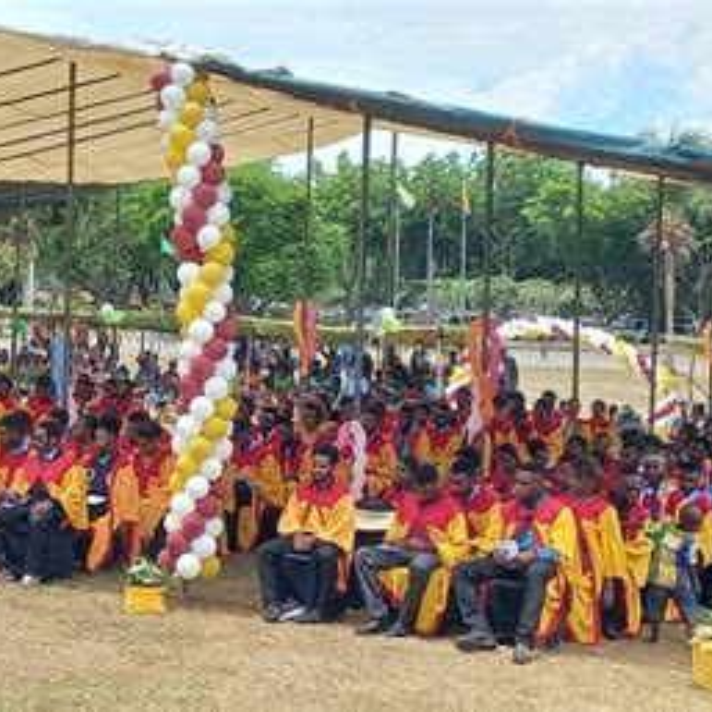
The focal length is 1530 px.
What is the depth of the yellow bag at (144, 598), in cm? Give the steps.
Edges: (122, 599), (167, 601)
Actual size ~ 29.1 cm
Size in the image = sqrt((167 - 122)**2 + (601 - 599)**2) = 45 px
Depth = focal length * actual size / size in the image = 1530 * 29.1 / 45 = 989.4 cm
